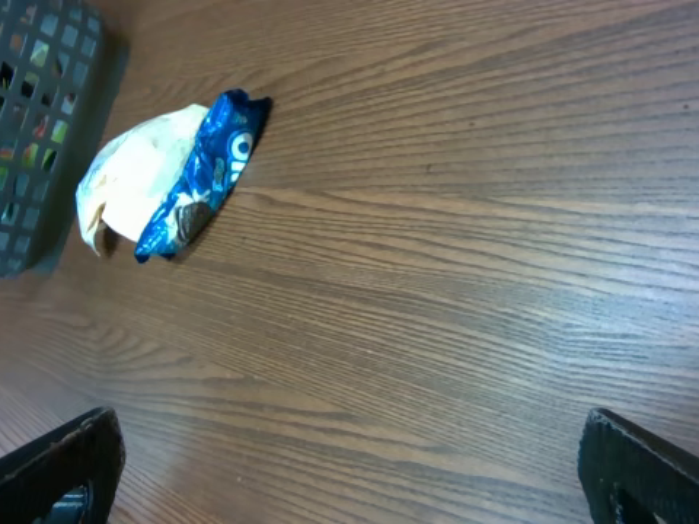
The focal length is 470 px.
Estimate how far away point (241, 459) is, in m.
0.39
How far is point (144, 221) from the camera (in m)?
0.47
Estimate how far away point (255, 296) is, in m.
0.41
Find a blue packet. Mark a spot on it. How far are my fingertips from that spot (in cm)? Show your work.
Where the fingertips would meet: pixel (347, 433), depth: about 9.5 cm
Blue packet: pixel (230, 125), depth: about 41.6 cm
Ahead = object depth - fingertip depth = 41.6 - 9.5 = 32.1 cm
Right of the fingertips: about -10.3 cm
Down from the fingertips: about -15.3 cm
Total distance = sqrt(ahead^2 + right^2 + down^2) = sqrt(32.1^2 + (-10.3)^2 + (-15.3)^2) = 37.0 cm
